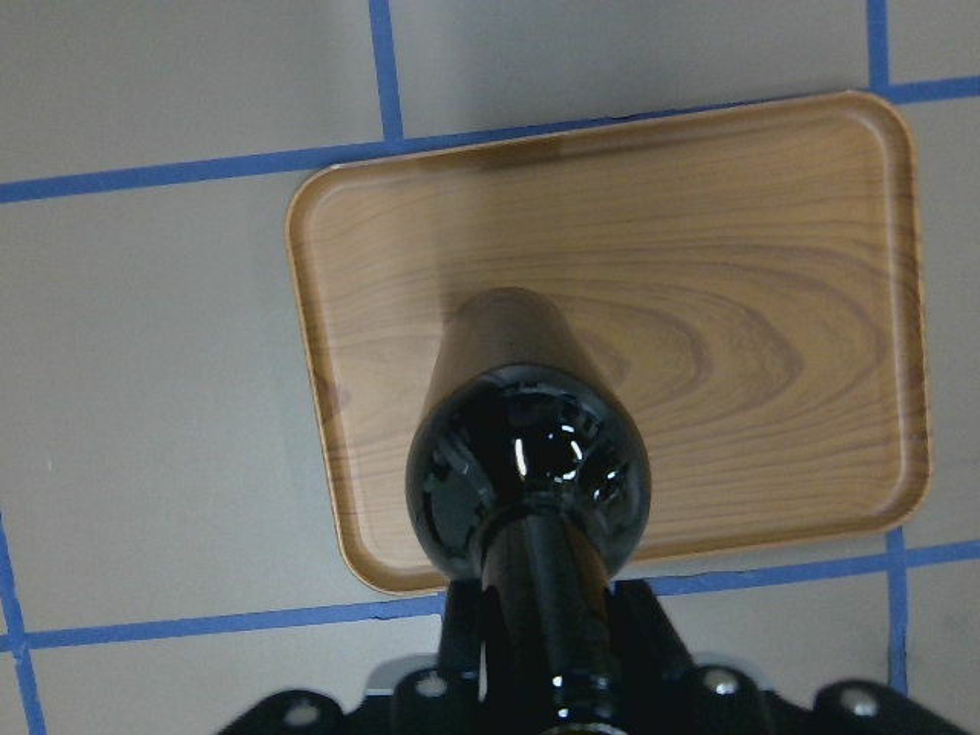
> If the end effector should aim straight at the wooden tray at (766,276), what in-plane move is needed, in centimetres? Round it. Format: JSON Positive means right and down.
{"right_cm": 13, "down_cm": -8}
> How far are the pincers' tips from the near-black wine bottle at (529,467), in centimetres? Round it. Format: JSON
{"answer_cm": 4}
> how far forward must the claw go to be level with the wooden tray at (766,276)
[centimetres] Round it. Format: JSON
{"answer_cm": 21}
